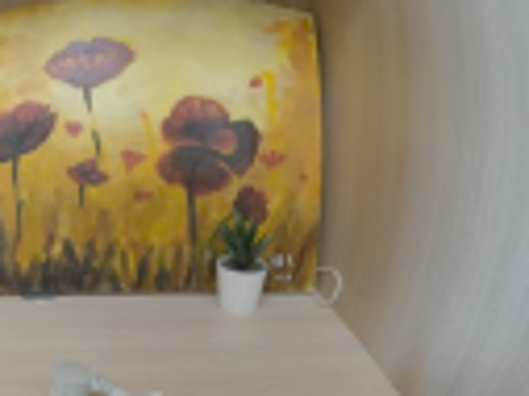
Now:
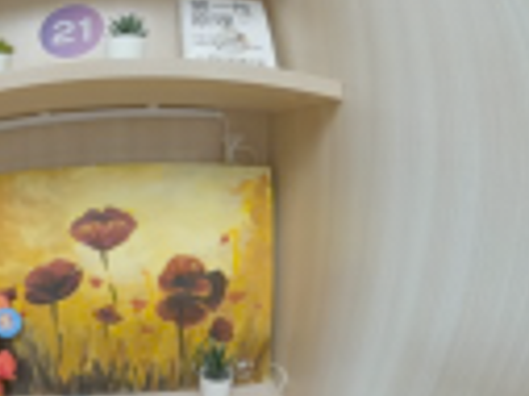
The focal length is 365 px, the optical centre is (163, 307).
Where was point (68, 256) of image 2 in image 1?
[40, 97]
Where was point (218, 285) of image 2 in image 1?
[247, 140]
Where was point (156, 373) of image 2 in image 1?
[153, 262]
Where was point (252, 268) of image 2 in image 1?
[293, 125]
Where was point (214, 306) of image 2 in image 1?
[241, 169]
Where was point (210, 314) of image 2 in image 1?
[235, 180]
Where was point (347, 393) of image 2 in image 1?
[456, 283]
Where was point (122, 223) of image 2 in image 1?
[115, 54]
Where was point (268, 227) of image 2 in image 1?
[314, 77]
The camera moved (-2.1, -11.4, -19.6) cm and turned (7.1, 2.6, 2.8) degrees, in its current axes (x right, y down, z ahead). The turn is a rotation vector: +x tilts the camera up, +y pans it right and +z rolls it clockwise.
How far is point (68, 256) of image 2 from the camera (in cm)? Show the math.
Same point in image 1: (40, 97)
Lens distortion: too large to triangulate
Depth ≈ 58.7 cm
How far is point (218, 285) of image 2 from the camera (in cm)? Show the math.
Same point in image 1: (247, 140)
Lens distortion: too large to triangulate
Depth ≈ 61.8 cm
